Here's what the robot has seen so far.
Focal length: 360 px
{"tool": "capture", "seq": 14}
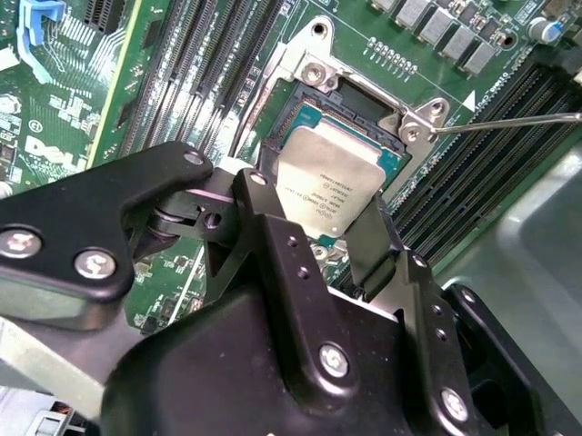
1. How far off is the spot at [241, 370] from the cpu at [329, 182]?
Roughly 100 mm
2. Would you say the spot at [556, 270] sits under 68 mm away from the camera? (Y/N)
N
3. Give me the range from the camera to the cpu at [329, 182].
Roughly 148 mm
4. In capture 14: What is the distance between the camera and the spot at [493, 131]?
Roughly 149 mm
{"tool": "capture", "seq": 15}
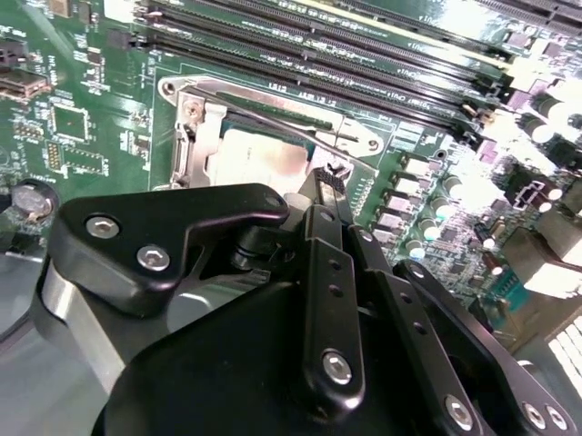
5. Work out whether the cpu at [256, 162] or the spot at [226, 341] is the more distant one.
The cpu at [256, 162]
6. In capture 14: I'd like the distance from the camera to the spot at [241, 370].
Roughly 59 mm
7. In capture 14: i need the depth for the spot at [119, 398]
Roughly 51 mm
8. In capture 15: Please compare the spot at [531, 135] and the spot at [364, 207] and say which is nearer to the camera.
The spot at [531, 135]
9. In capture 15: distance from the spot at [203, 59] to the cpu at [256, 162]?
Roughly 48 mm
